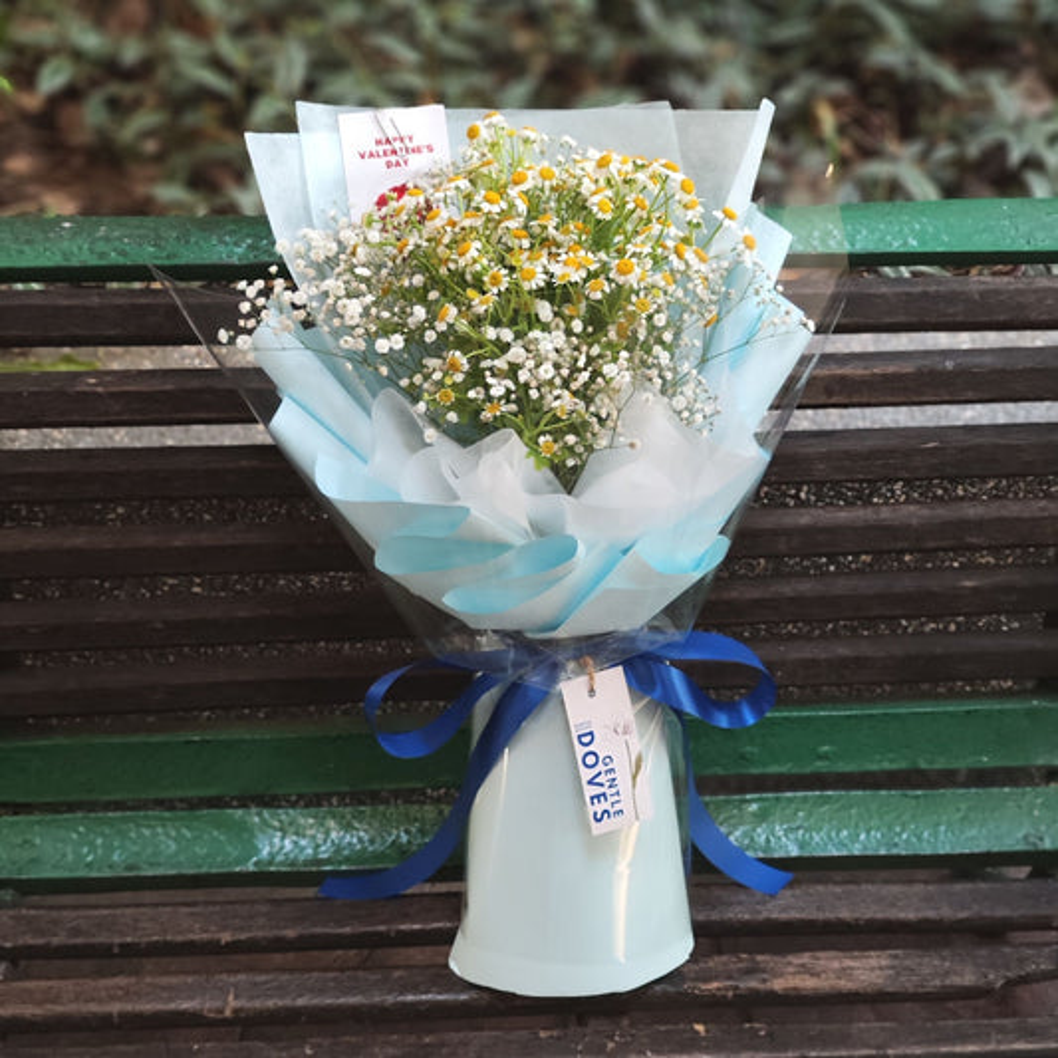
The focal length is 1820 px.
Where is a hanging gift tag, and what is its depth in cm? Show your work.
Pixel: (606, 749)
Opposite edges: (592, 671), (620, 828)
Size in the image = sqrt((620 - 592)^2 + (828 - 671)^2) = 159 px
True size ≈ 8.7 cm
Distance from the camera = focal length * true size / size in the image = 1820 * 8.7 / 159 = 99.6 cm
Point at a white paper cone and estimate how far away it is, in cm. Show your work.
Pixel: (572, 872)
Opposite edges: (556, 693), (568, 995)
Size in the image = sqrt((568 - 556)^2 + (995 - 693)^2) = 302 px
True size ≈ 16.8 cm
Distance from the camera = focal length * true size / size in the image = 1820 * 16.8 / 302 = 101.2 cm
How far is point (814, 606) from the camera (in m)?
1.200
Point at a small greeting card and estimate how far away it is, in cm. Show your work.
Pixel: (390, 149)
Opposite edges: (346, 177), (443, 116)
Size in the image = sqrt((443 - 346)^2 + (177 - 116)^2) = 115 px
True size ≈ 6.6 cm
Distance from the camera = focal length * true size / size in the image = 1820 * 6.6 / 115 = 104.5 cm
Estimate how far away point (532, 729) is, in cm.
101.2
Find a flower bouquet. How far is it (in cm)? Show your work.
Pixel: (538, 479)
Opposite edges: (497, 116), (604, 991)
Size in the image = sqrt((604 - 497)^2 + (991 - 116)^2) = 882 px
True size ≈ 47.2 cm
Distance from the camera = focal length * true size / size in the image = 1820 * 47.2 / 882 = 97.4 cm
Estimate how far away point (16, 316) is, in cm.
112.7
